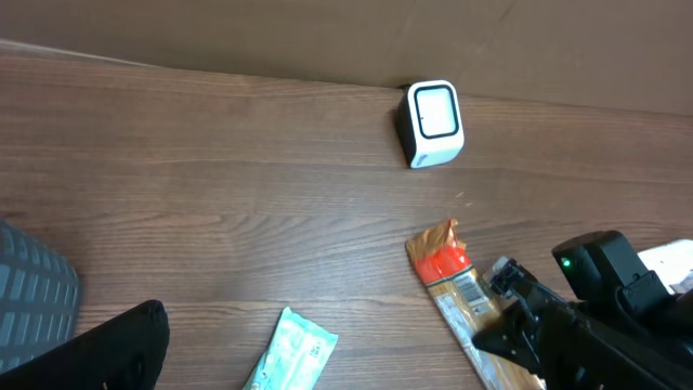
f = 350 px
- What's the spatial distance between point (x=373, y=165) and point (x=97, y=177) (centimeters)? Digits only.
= 41.6
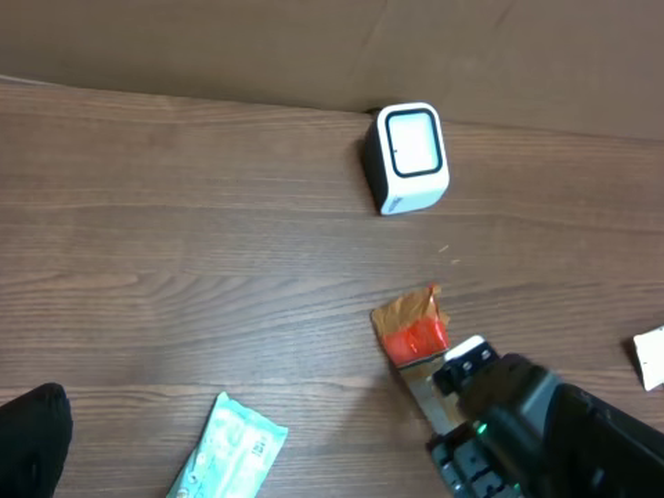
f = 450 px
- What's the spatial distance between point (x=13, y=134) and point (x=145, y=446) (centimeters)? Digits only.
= 40.4
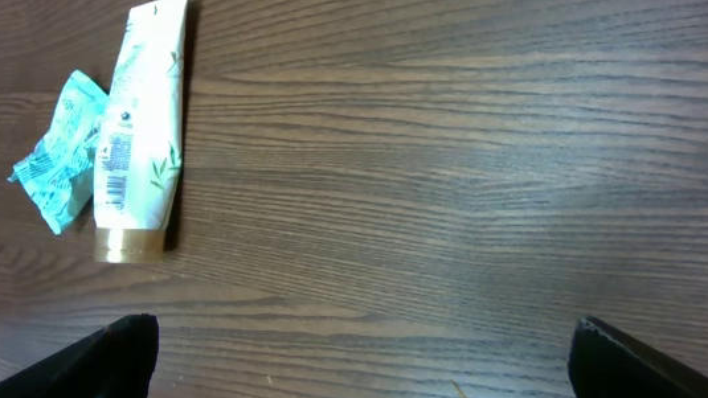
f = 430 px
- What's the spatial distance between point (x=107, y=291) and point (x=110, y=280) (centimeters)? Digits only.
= 1.1
